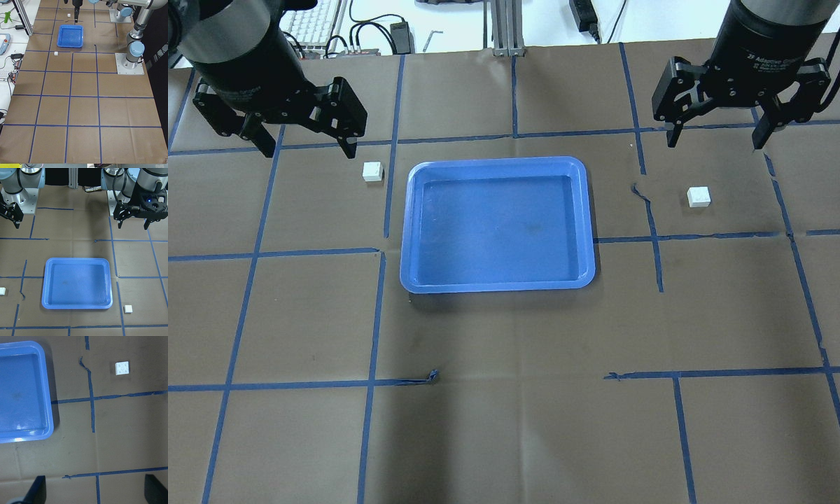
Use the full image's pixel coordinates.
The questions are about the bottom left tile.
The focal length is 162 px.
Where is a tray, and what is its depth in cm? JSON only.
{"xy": [49, 405], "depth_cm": 45.0}
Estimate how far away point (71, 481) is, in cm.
52.4
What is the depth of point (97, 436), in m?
0.496
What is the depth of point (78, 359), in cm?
45.4
